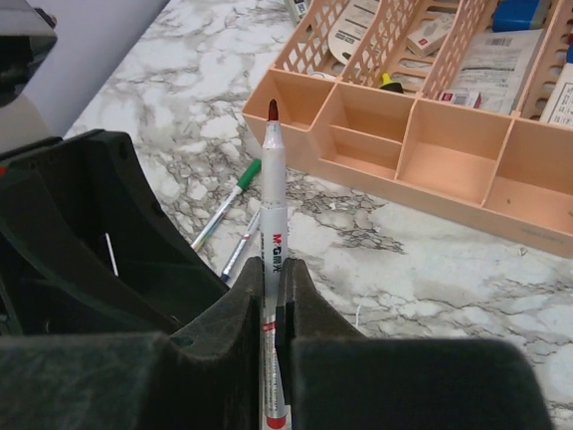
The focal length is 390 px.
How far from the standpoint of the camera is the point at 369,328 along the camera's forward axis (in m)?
0.35

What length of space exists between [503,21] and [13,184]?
0.50m

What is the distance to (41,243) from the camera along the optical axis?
0.444 ft

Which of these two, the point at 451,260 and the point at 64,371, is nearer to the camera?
the point at 64,371

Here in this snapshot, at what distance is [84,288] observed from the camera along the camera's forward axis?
14.3 centimetres

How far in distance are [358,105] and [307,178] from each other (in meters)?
0.10

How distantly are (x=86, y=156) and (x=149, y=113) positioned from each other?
43.3 centimetres

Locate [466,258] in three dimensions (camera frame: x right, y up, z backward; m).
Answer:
(0.165, -0.040, -0.356)

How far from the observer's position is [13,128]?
0.519 ft

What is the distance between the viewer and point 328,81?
1.257 feet

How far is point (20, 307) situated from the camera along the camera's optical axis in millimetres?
142

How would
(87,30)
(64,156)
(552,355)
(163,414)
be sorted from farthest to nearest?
(87,30) → (552,355) → (64,156) → (163,414)

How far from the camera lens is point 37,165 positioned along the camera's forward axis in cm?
15.2

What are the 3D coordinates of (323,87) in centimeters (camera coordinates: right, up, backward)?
(3.8, 12.9, -39.4)

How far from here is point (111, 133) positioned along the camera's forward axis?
18.3 cm

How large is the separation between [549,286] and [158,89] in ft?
1.83

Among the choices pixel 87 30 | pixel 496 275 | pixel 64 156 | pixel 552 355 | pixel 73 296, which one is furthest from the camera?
pixel 87 30

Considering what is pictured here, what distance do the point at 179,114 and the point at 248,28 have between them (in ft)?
0.58

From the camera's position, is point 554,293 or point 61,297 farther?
point 554,293

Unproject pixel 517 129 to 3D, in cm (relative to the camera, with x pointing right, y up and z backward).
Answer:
(18.9, 6.9, -31.3)

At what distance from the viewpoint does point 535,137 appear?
1.025 feet

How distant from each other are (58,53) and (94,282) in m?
0.60
